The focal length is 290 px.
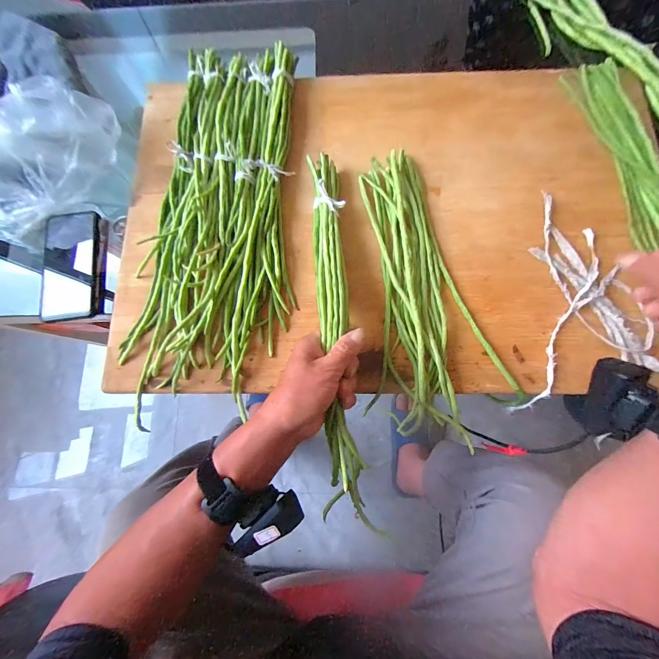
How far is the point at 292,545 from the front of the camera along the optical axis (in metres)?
0.74

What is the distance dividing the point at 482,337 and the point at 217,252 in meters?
0.36

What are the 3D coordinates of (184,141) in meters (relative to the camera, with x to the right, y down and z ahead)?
(-0.210, -0.272, 0.416)

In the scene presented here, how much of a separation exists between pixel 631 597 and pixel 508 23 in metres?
0.98

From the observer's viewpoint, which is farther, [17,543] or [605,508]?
[17,543]

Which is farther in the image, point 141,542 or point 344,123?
point 344,123

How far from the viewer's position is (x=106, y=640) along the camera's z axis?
22.8 cm

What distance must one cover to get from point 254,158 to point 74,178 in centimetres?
28.0

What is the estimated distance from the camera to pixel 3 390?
0.81 metres

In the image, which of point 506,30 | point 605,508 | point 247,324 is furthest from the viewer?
point 506,30

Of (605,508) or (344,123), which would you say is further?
(344,123)

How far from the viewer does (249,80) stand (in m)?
0.44

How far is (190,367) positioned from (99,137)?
393mm

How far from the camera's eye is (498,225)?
1.343 feet

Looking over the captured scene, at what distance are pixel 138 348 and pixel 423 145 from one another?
50.3 cm

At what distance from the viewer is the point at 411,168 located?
0.41m

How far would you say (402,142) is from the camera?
43.0 cm

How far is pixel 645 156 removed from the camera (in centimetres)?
39.3

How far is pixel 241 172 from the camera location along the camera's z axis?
400 mm

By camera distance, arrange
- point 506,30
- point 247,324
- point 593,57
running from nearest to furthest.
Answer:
1. point 247,324
2. point 593,57
3. point 506,30

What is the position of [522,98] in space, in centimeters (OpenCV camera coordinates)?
(29.7, -35.5, 44.2)

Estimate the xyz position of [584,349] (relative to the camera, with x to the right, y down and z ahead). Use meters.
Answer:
(0.319, 0.025, 0.360)

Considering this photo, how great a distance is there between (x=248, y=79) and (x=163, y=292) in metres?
0.35
